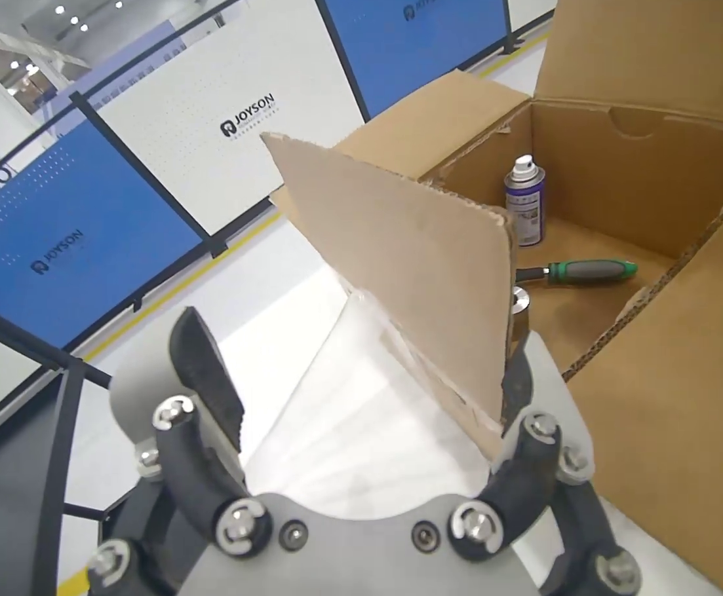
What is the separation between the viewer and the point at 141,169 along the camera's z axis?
1925 mm

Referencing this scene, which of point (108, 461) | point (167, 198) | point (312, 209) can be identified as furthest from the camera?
point (167, 198)

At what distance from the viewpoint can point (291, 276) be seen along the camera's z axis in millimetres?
1694

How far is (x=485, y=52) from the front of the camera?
100.42 inches

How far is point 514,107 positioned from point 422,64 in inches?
101.48

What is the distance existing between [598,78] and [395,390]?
381 mm

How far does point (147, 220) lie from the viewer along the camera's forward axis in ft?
6.757

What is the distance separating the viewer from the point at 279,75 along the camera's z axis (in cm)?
202.8

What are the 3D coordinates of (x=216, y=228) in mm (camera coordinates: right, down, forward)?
(-1068, -512, 2310)

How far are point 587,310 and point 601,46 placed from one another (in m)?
0.258

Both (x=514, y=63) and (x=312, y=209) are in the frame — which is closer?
(x=312, y=209)

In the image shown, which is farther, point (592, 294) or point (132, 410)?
point (592, 294)

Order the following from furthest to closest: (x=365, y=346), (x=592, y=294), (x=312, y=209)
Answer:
(x=365, y=346) > (x=592, y=294) > (x=312, y=209)

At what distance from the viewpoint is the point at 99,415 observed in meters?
1.498

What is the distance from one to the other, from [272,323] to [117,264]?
7.192 feet

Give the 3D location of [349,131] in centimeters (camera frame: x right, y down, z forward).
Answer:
(-8.9, -125.1, 240.3)

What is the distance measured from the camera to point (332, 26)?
2016mm

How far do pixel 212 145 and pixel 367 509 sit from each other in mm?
2347

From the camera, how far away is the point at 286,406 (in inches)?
16.20

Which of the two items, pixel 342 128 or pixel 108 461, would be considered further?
pixel 342 128

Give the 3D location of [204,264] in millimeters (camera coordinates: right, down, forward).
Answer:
(-1134, -245, 2243)

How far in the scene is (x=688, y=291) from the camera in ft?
0.498

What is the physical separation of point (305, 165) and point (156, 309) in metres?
2.322
